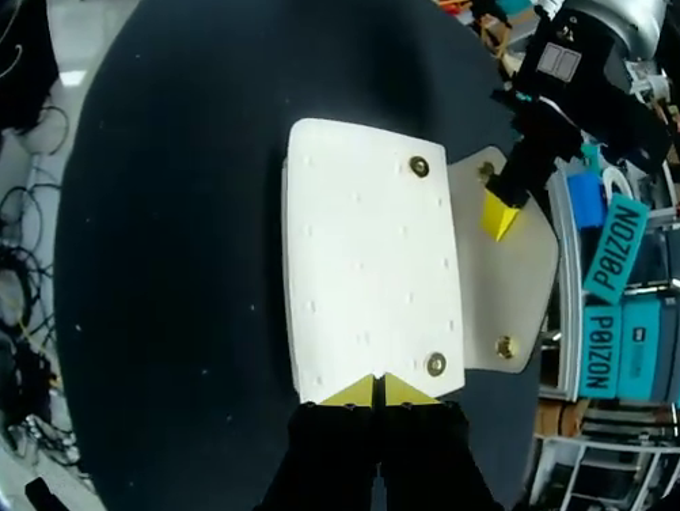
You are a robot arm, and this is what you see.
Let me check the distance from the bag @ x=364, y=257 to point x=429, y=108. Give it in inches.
Best guess: 10.8 inches.
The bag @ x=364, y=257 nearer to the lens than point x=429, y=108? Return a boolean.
True
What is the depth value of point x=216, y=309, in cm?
Its depth is about 19.0 centimeters.
